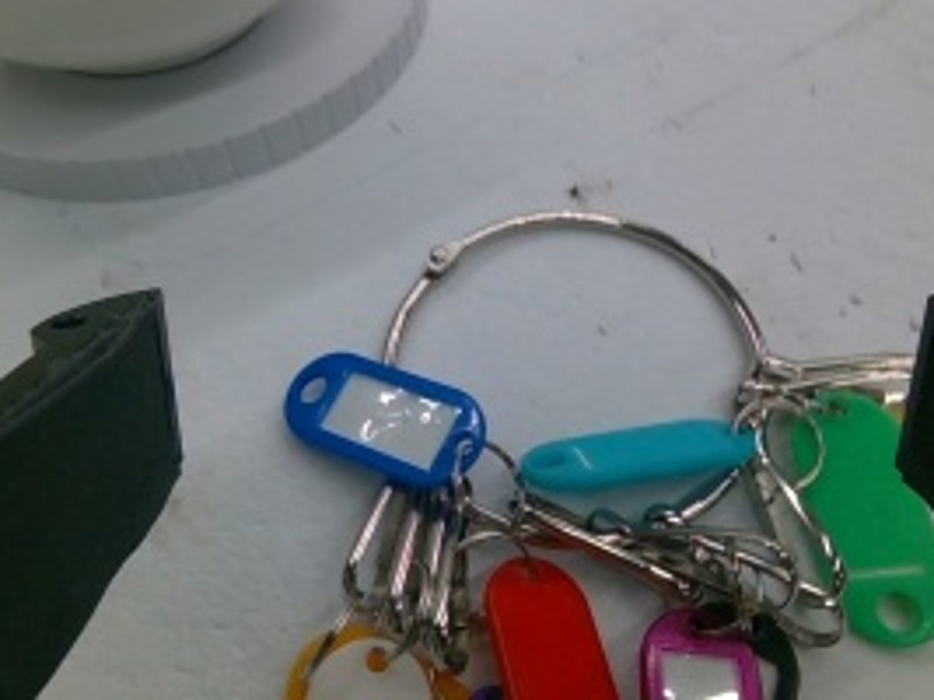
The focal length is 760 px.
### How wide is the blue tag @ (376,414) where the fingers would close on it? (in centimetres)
Maybe 2.1 centimetres.

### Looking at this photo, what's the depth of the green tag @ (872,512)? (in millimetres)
Depth: 146 millimetres.

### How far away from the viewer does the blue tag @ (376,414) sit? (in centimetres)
Estimated at 15.9 centimetres.

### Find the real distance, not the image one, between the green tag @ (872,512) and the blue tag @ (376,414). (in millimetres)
100 millimetres

